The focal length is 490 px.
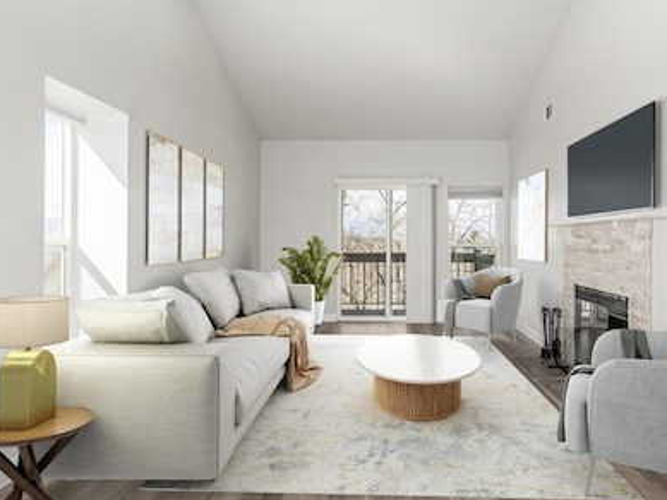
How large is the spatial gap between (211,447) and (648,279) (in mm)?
2892

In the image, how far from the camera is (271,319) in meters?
4.04

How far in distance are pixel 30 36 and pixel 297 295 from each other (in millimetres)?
3384

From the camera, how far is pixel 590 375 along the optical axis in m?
2.20

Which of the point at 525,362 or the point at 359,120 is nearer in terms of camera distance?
the point at 525,362

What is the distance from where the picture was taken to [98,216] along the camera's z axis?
3.63 m

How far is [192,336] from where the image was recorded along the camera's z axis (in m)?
2.64

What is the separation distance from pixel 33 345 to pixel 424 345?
8.58ft

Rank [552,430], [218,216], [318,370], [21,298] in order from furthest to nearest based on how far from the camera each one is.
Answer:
[218,216] > [318,370] > [552,430] > [21,298]

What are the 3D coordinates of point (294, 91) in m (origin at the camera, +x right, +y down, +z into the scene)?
(-0.47, -1.98, 6.16)

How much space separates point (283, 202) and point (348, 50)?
2.60 meters

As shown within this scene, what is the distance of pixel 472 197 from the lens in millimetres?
7046

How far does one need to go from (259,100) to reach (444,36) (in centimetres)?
247

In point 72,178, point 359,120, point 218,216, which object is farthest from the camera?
point 359,120

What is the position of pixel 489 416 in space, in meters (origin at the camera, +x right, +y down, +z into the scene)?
(1.05, 1.11, 3.21)

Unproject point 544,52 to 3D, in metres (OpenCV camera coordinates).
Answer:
(2.33, -2.18, 5.16)

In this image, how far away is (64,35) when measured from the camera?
292cm

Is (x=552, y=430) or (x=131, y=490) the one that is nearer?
(x=131, y=490)

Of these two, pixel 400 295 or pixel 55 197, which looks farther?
pixel 400 295

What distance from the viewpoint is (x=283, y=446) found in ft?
9.49

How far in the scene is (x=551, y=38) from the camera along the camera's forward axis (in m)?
4.94

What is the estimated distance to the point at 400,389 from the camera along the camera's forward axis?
10.6ft

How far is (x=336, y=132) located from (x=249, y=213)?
168cm
